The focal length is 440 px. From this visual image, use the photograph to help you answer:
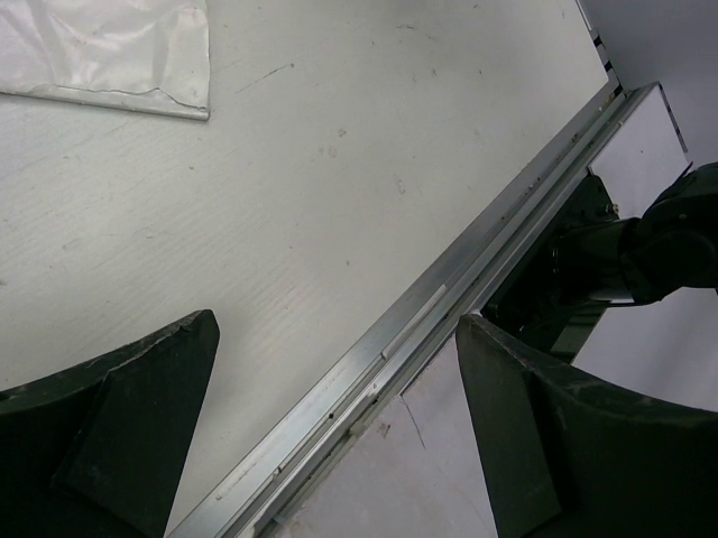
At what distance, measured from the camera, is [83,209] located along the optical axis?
19.6 cm

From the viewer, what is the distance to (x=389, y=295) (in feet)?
0.931

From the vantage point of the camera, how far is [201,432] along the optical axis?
0.216 metres

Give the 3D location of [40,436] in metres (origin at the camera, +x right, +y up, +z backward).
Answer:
(-0.048, -0.025, -0.068)

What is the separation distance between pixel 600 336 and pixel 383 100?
0.307m

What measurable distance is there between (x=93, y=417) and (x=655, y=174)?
1.899 feet

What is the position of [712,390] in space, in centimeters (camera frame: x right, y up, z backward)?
(44.5, -14.4, -53.6)

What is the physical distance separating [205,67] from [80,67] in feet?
0.189

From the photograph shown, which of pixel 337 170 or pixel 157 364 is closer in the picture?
pixel 157 364

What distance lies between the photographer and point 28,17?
188 millimetres

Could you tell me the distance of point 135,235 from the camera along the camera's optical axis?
0.678 ft

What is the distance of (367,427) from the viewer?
0.263m

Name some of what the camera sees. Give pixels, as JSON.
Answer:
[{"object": "clear plastic sleeve", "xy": [113, 57]}]

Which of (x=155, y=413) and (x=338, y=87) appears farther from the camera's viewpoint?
(x=338, y=87)

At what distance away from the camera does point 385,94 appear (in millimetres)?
293

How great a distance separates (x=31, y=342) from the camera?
7.19 inches

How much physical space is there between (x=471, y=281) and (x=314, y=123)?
162mm
